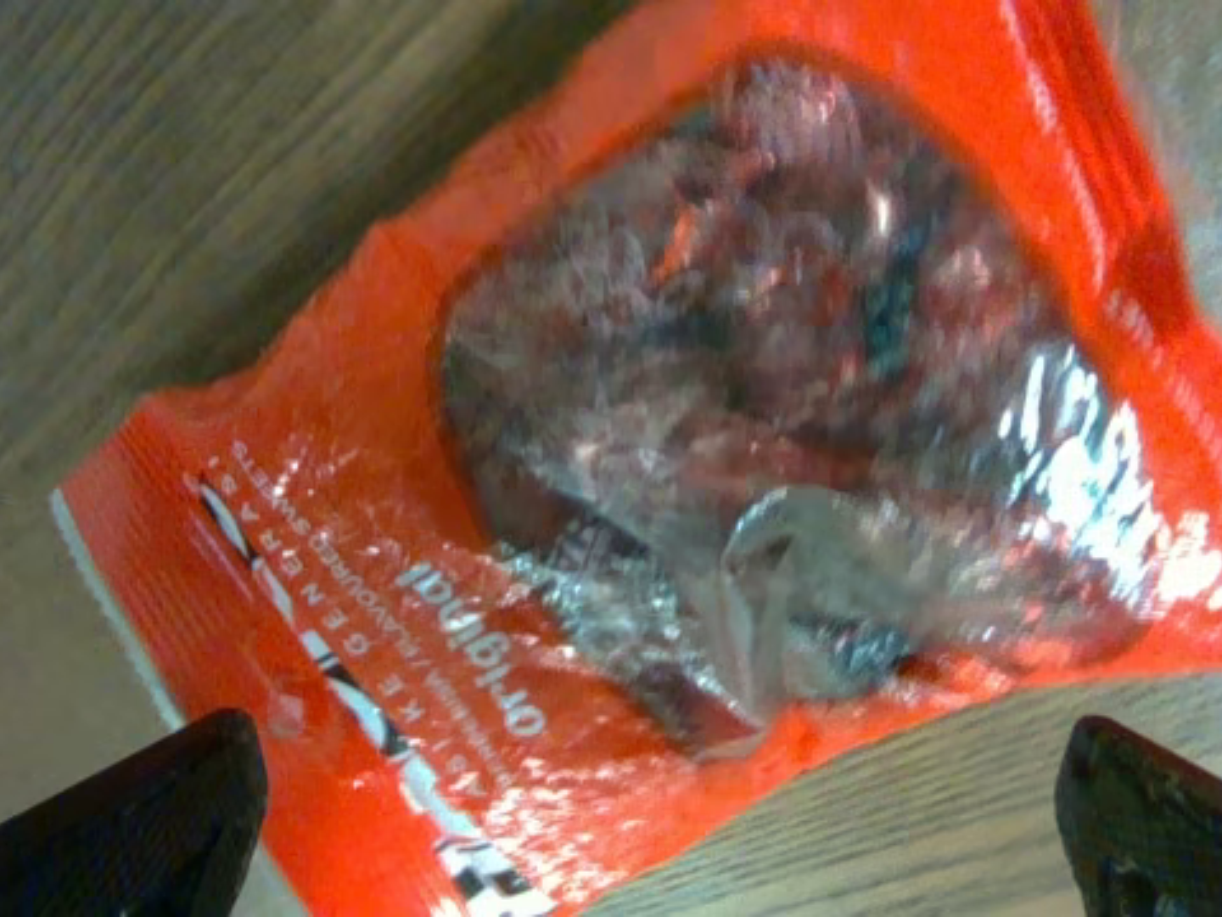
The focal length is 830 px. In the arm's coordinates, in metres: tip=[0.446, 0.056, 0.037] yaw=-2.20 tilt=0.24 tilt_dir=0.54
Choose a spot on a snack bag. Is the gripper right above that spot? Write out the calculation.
Snack bag: pixel (752, 444)
Where the gripper would land: (717, 579)
Offset right in the picture ≈ 0.007 m
Offset up in the picture ≈ 0.031 m
Picture right, in the arm's axes = (cos(yaw), sin(yaw)) = (cos(-2.20), sin(-2.20)) = (-0.589, -0.808)
Picture up, in the arm's axes = (-sin(yaw), cos(yaw)) = (0.808, -0.589)
Move = offset right × picture right + offset up × picture up = 0.007 × (-0.589, -0.808) + 0.031 × (0.808, -0.589) = (0.021, -0.024) m
Goal = tip + move = (0.446, 0.056) + (0.021, -0.024) = (0.467, 0.032) m
Distance to move = √(0.021² + (-0.024)²) = 0.032 m
Lined up (within 0.02 m)? 0.032 ≥ 0.02, so no
